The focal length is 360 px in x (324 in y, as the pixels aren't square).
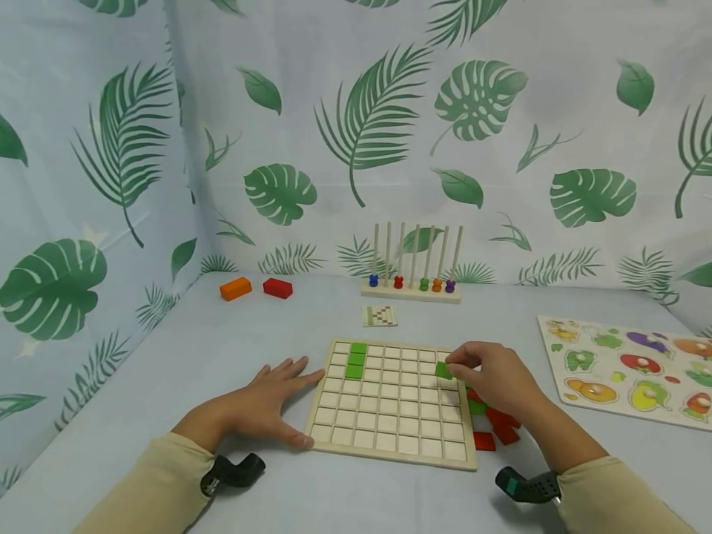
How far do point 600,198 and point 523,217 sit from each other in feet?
0.416

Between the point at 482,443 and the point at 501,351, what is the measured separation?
0.445 feet

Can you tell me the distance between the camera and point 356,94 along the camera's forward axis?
1.979ft

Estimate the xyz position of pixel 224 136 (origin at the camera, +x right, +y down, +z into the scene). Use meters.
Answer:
(-0.243, -0.267, 0.655)

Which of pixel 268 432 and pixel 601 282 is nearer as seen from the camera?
pixel 268 432

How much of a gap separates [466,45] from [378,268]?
45.5cm

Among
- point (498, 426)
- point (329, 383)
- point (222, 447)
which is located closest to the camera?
point (222, 447)

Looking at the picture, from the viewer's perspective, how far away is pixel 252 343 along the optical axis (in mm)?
637

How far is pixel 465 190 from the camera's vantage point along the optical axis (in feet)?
2.211

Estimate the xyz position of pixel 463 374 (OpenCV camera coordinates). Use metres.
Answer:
(0.144, 0.160, 0.481)

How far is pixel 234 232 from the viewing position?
787 mm

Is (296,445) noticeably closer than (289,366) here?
Yes

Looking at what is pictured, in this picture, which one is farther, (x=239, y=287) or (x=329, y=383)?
(x=239, y=287)

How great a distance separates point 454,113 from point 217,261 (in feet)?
2.024

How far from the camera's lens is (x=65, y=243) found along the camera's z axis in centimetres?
42.5

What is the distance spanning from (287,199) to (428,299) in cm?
37.3

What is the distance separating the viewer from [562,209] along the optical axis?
693mm

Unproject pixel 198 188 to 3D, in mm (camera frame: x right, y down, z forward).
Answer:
(-326, -179, 734)

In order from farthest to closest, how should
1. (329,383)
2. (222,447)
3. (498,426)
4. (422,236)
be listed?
(422,236) → (329,383) → (498,426) → (222,447)

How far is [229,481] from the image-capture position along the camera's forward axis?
413 millimetres

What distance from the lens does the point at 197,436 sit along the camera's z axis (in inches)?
16.00

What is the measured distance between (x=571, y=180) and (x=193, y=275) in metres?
0.806

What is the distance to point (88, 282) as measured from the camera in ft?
1.547
